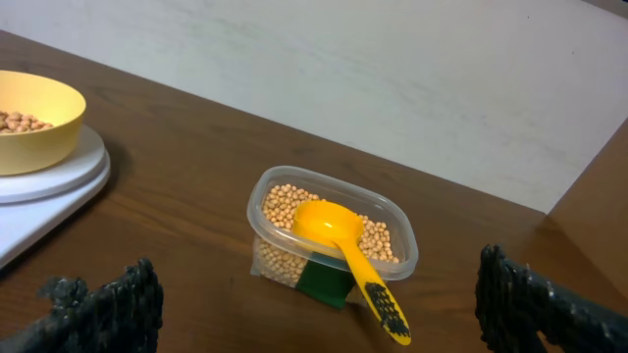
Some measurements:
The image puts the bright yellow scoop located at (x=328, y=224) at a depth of 0.306 metres.
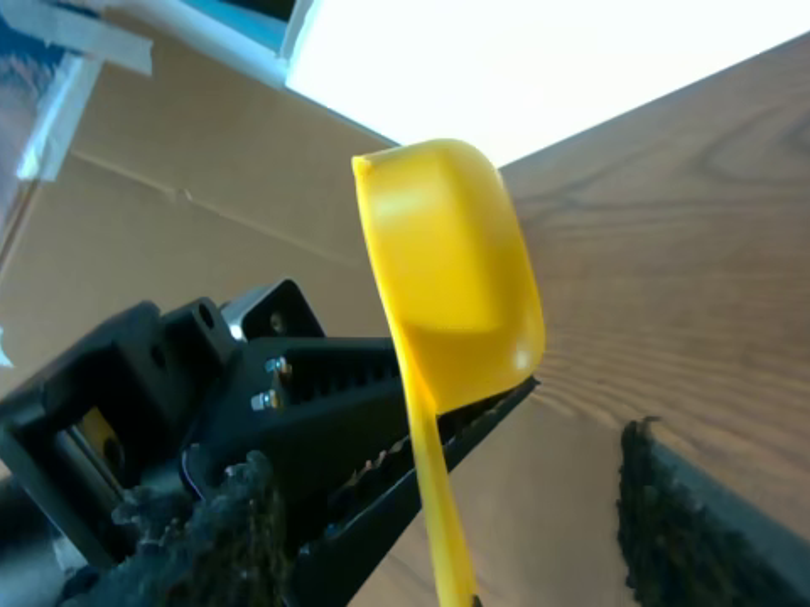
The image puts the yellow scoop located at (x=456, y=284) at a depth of 0.106 metres.
